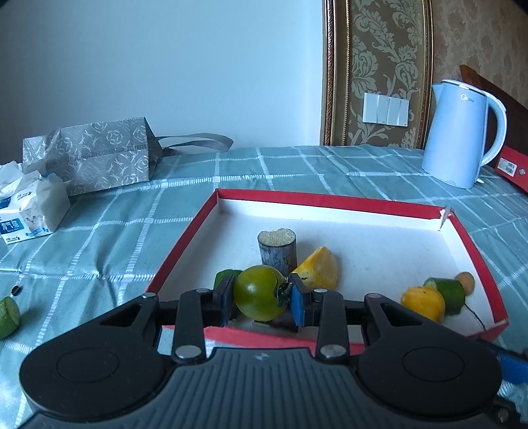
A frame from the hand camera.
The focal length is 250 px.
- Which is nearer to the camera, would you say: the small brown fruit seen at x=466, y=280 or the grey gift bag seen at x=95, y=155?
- the small brown fruit
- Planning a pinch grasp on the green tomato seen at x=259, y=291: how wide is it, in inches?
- 1.3 inches
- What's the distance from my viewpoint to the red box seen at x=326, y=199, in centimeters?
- 29.7 centimeters
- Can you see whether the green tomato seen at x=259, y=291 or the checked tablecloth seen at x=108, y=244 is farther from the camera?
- the checked tablecloth
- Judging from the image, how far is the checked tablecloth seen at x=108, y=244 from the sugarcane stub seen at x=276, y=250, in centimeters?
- 21.2 centimeters
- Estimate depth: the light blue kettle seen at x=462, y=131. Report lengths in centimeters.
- 37.3 centimeters
